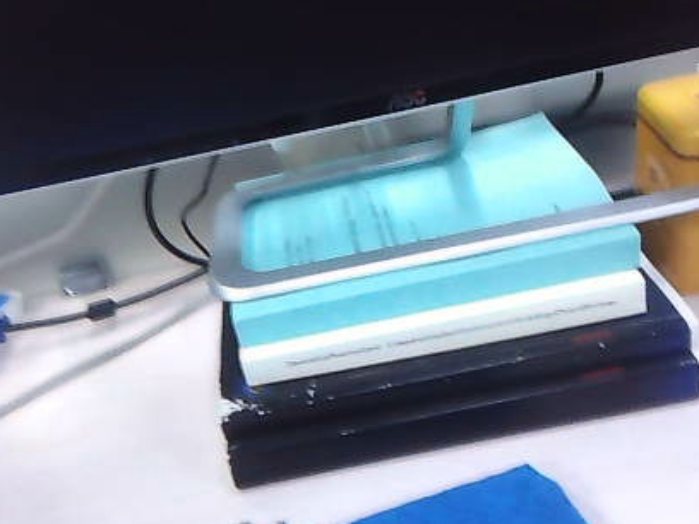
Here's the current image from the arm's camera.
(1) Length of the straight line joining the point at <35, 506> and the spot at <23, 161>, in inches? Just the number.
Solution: 8.7
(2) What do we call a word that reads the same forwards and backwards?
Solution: It is called a palindrome.
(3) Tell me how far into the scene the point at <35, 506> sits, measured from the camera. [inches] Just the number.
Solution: 19.9
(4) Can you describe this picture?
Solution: A stack of books sits on a white surface beneath a black monitor, with a grey metal stand, some cables, a yellow object and something blue around it.
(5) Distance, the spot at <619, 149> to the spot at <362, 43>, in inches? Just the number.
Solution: 13.7
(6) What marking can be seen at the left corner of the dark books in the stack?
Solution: Worn, whitish scuff marks
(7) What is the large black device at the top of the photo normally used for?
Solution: It is a monitor, which is used to display images and text from a computer.
